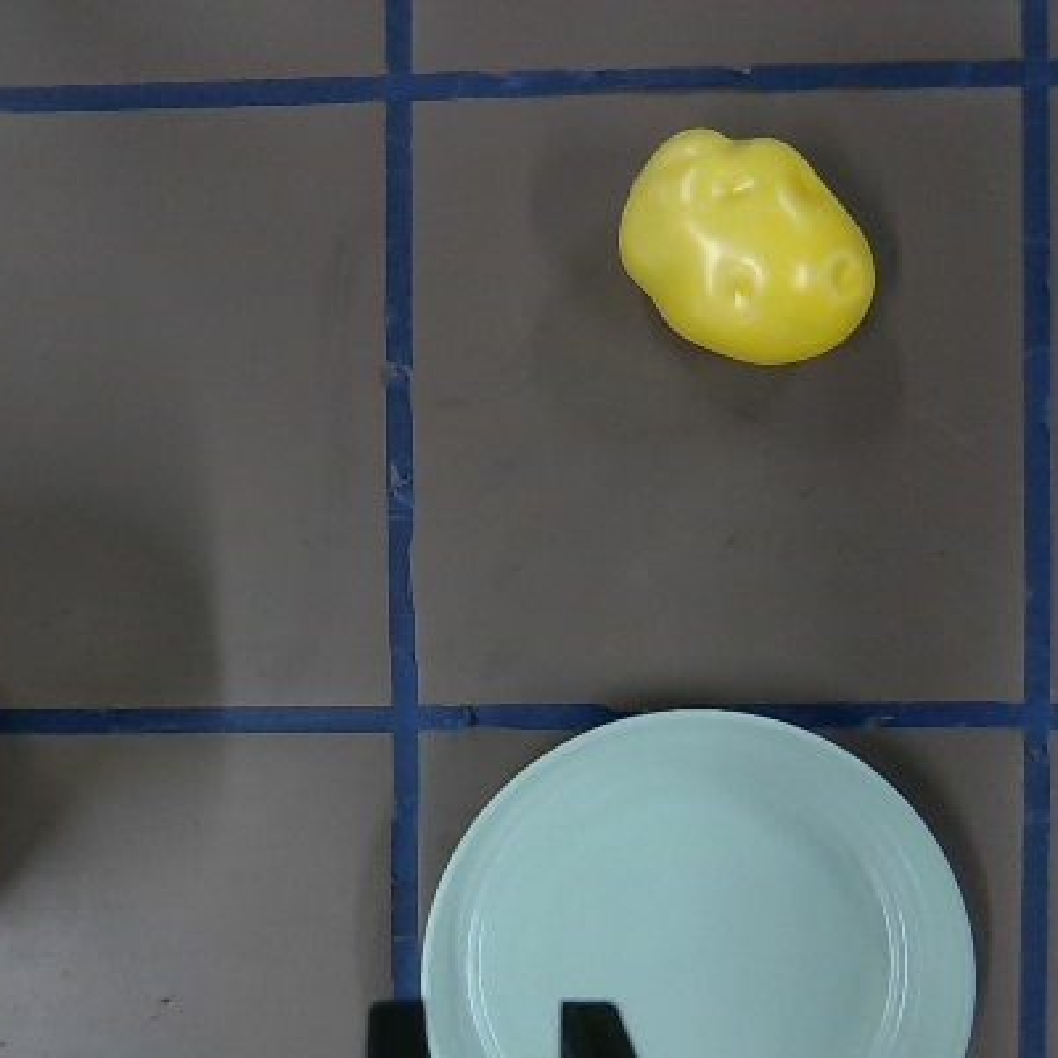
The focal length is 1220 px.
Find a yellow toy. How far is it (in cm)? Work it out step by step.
Position in the image: (749, 247)
Endpoints: (658, 146), (826, 353)
Span in the image = √((826 − 658)² + (353 − 146)²) = 267 px
Physical span ≈ 9.4 cm
Depth = focal length × physical span ÷ span in the image = 1220 × 9.4 ÷ 267 = 43.0 cm
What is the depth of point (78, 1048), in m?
0.483
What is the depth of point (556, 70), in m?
0.464
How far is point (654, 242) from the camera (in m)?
0.430
